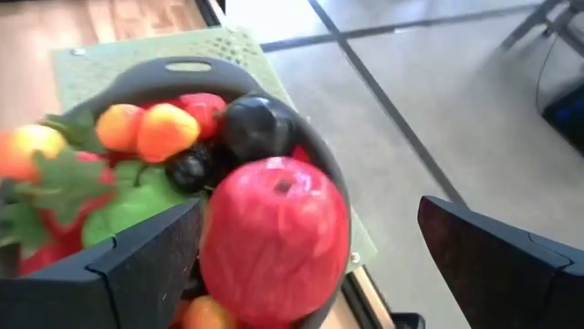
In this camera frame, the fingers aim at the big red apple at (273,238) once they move down.
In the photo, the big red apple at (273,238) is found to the left of the gripper.
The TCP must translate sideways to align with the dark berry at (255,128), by 33 millimeters to the left.
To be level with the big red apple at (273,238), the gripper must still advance 18 millimeters.
